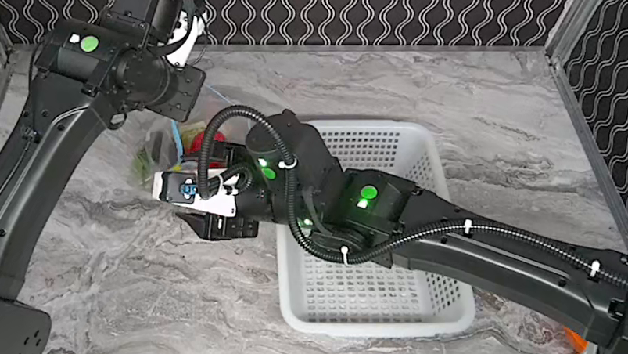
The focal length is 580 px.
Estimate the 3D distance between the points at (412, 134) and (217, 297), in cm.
41.4
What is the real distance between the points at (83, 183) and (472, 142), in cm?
70.9
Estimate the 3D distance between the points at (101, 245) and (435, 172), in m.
0.55
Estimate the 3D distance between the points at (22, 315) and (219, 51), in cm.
83.9
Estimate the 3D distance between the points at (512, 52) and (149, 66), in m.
0.94
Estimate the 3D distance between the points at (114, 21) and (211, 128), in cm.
14.8
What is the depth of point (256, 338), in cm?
86.3
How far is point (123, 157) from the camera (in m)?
1.06
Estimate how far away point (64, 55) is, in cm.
50.6
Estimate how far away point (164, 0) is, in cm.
58.6
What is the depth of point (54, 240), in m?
0.96
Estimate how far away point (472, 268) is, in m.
0.49
